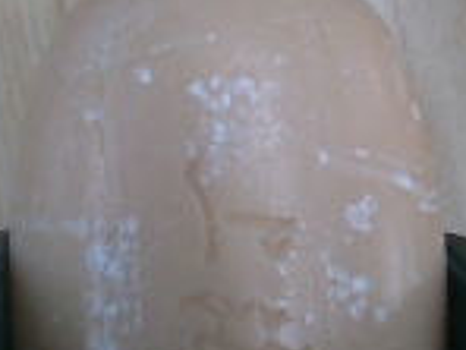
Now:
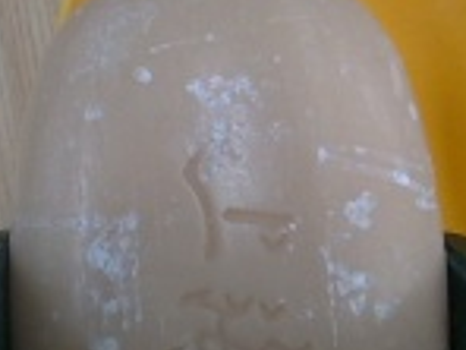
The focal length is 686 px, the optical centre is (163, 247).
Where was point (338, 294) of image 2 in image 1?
moved
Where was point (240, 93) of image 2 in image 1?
moved
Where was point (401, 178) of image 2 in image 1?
moved
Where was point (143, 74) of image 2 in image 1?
moved
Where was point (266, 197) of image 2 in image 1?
moved
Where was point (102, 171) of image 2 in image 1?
moved
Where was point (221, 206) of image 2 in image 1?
moved
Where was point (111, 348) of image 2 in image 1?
moved
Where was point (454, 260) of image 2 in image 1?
on the gripper
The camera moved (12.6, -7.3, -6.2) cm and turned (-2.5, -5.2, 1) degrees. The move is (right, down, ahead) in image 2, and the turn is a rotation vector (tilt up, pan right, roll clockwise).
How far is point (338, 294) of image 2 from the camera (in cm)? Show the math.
Match in image 1: it moved, so can't triangulate
Estimated depth ≈ 7.4 cm
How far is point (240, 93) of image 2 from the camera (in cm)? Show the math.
Match in image 1: it moved, so can't triangulate
Estimated depth ≈ 7.7 cm
